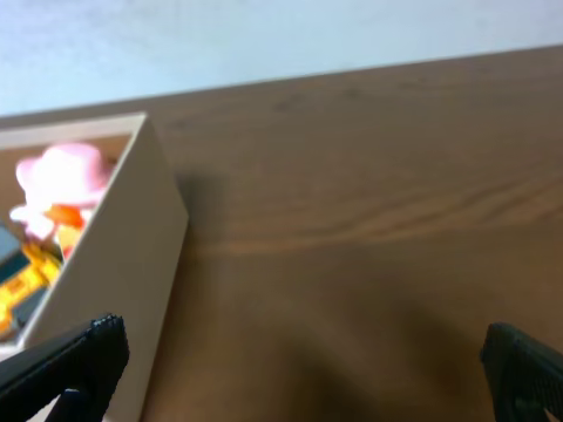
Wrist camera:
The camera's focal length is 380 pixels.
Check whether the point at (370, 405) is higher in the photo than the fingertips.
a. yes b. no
b
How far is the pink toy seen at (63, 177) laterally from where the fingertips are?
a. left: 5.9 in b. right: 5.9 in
a
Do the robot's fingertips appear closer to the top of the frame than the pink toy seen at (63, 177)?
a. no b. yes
a
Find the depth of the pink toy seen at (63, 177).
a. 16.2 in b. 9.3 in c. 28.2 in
b
